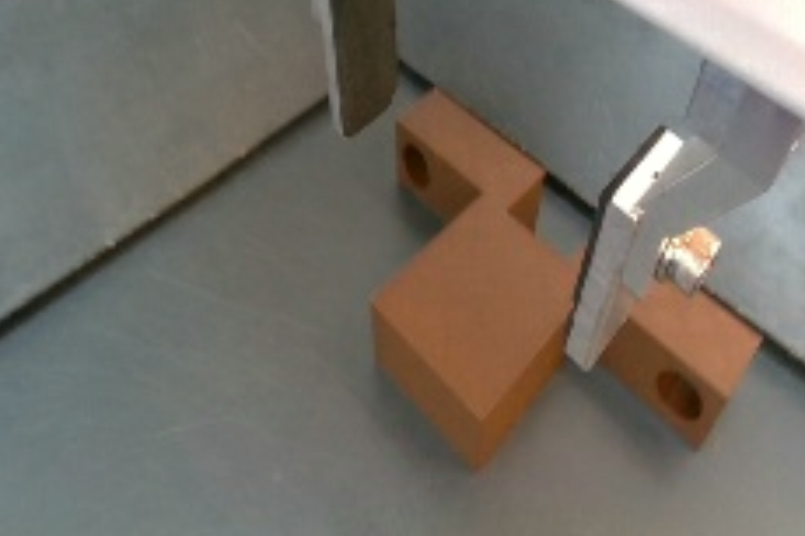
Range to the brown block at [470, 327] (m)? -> roughly 0.215 m
